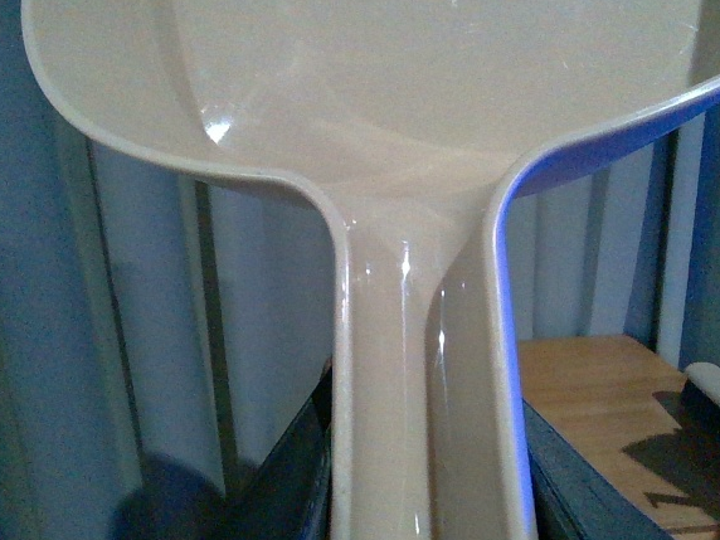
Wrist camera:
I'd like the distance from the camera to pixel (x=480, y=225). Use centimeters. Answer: 8.1 cm
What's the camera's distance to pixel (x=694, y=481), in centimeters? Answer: 47.2 cm
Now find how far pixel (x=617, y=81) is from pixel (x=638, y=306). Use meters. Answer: 0.736 m
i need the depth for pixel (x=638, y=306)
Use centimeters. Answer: 78.5 cm
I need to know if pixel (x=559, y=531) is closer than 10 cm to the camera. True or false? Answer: true
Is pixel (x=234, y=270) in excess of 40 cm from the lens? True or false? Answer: true
